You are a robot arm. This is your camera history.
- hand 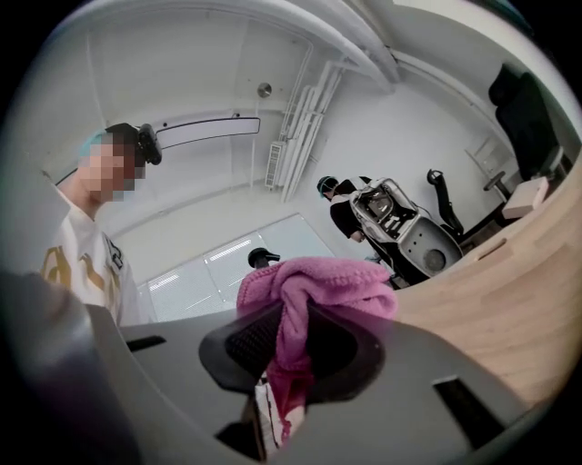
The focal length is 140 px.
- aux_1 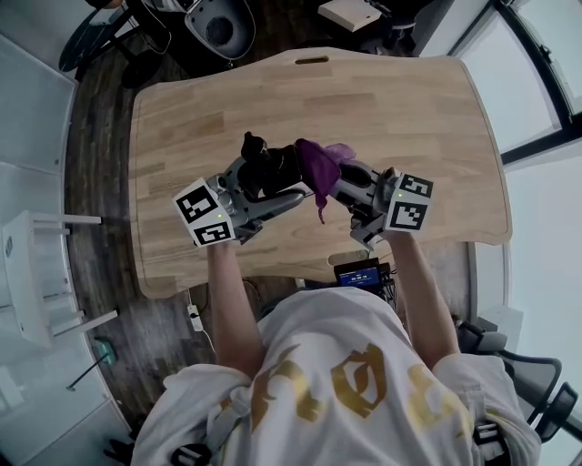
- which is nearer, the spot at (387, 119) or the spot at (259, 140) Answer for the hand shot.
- the spot at (387, 119)
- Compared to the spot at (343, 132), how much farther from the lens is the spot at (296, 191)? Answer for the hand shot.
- 1.40 m
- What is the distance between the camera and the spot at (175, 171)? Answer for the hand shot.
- 1.64 m
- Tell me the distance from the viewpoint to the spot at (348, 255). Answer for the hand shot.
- 2.66 m
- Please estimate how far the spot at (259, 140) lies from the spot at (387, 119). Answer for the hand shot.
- 2.02 m
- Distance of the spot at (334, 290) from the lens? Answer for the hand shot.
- 0.09 m
